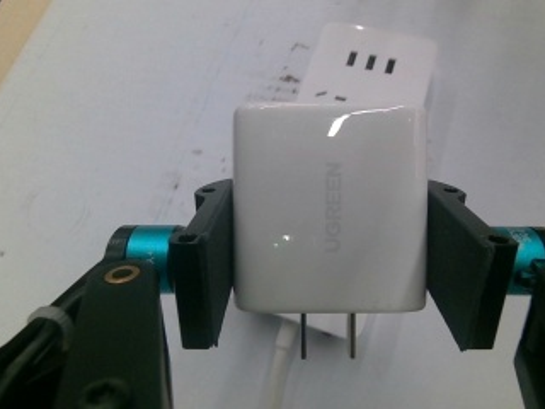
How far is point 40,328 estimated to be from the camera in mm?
67

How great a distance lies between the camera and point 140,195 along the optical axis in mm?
287

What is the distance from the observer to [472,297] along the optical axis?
0.074 metres

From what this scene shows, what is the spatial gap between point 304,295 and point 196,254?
31 mm

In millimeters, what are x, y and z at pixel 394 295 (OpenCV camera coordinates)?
(30, 23, 90)

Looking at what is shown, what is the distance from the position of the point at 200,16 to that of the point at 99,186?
178 millimetres

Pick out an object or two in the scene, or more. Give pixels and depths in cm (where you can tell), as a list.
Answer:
- white cable (281, 375)
- strip (373, 67): 25.7 cm
- charger (329, 208): 9.0 cm

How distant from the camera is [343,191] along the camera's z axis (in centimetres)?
9.0

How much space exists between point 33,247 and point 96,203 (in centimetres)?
5.7

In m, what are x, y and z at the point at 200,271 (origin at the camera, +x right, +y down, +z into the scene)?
(-0.015, 0.014, 0.076)

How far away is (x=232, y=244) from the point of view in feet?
0.318

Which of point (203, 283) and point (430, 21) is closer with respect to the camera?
point (203, 283)

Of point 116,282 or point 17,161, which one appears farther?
point 17,161

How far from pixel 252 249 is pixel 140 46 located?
1.020ft

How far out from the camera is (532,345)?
0.069 meters

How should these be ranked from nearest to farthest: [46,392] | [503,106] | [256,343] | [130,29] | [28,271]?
[46,392], [256,343], [503,106], [28,271], [130,29]

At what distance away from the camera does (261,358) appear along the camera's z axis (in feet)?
0.761

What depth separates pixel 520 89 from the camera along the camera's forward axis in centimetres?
26.3
